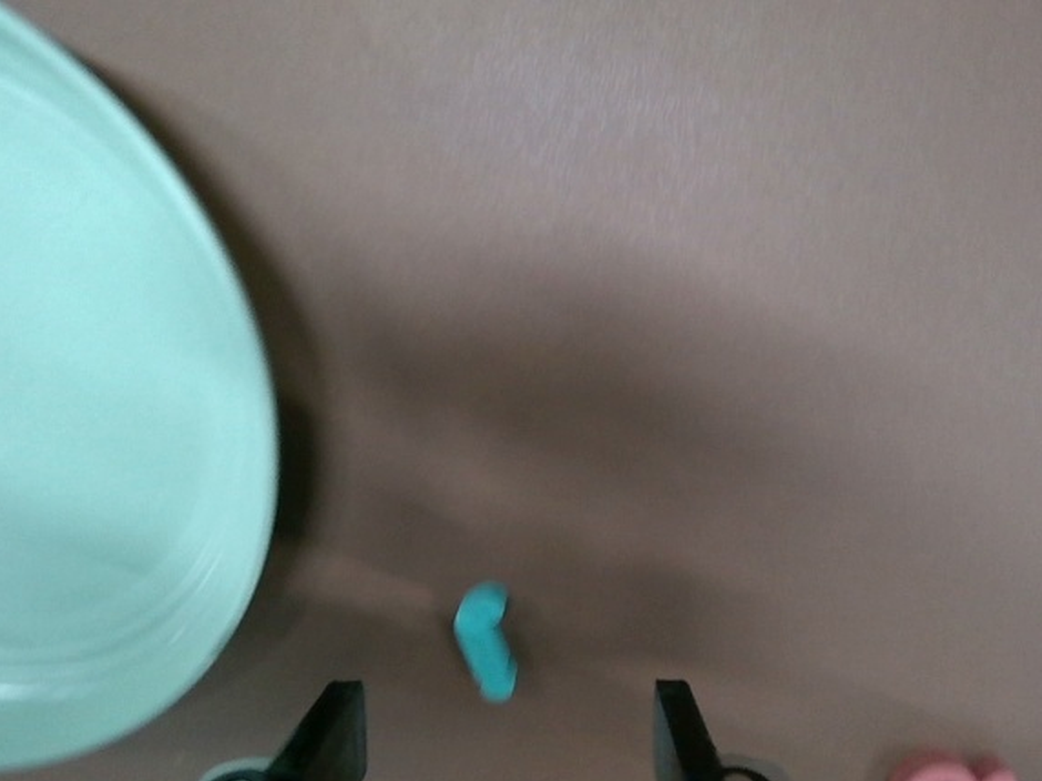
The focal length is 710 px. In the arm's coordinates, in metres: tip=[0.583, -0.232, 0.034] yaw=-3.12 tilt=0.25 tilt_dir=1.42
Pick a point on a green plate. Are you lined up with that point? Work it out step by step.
Green plate: at (93, 456)
Going straight down, the gripper lands at: (521, 616)
Error right in the picture ≈ -0.112 m
Error up in the picture ≈ 0.051 m
Picture right, in the arm's axes = (cos(yaw), sin(yaw)) = (cos(-3.12), sin(-3.12)) = (-1.000, -0.022)
Picture up, in the arm's axes = (-sin(yaw), cos(yaw)) = (0.022, -1.000)
Move = error right × picture right + error up × picture up = -0.112 × (-1.000, -0.022) + 0.051 × (0.022, -1.000) = (0.113, -0.049) m
New position = tip + move = (0.583, -0.232) + (0.113, -0.049) = (0.696, -0.281) m
Length of the move = √(0.113² + (-0.049)²) = 0.123 m
Lined up (within 0.02 m)? 0.123 ≥ 0.02, so no
